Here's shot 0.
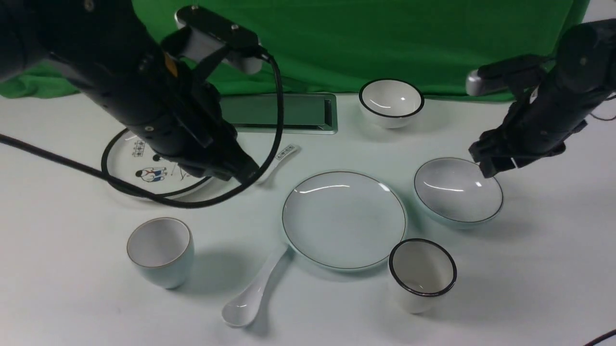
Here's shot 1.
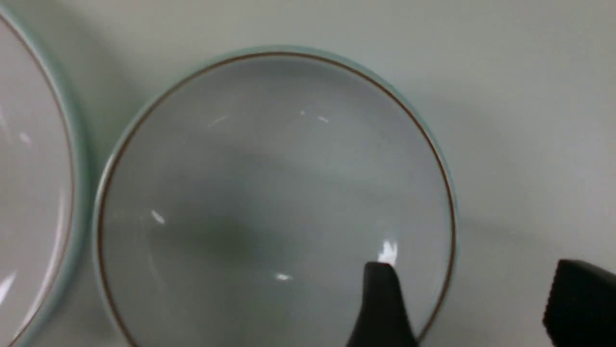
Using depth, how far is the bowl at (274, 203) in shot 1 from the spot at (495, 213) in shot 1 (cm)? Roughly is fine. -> 10
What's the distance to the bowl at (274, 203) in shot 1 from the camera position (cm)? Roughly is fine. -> 19
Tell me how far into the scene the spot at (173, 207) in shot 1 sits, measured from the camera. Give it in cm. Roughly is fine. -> 19
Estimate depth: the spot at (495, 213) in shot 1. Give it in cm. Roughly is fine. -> 21
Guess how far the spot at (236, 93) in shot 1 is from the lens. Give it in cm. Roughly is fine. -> 19
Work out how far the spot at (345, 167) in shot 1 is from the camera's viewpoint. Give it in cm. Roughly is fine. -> 20
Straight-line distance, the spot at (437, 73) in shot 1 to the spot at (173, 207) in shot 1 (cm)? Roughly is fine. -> 13
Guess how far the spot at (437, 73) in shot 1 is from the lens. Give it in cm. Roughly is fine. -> 20
